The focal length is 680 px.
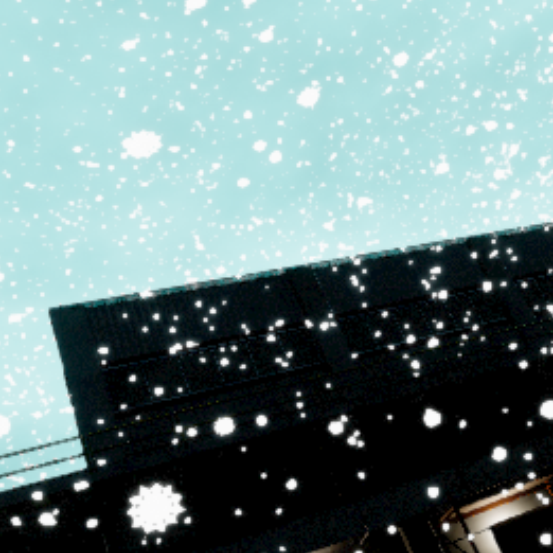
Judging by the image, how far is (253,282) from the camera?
25.4 metres

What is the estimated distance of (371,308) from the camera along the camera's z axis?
2531 cm

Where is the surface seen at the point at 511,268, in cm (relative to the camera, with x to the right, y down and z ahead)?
(995, -29, 2757)

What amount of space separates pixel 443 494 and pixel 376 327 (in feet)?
24.2

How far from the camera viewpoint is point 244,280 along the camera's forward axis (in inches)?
1000

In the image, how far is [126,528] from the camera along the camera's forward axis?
19.1 m

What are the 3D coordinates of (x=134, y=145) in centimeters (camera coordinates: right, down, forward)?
(-59, -55, 328)

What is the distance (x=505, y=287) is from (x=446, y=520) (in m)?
10.9

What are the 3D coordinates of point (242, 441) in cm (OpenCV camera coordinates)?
(-82, 445, 1790)

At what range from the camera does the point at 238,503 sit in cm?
2005

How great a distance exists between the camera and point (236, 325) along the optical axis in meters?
24.1

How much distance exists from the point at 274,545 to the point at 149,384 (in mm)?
7000

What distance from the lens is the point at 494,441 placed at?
2223 centimetres

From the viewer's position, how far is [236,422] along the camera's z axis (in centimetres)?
2174

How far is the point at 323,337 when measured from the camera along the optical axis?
2394 centimetres
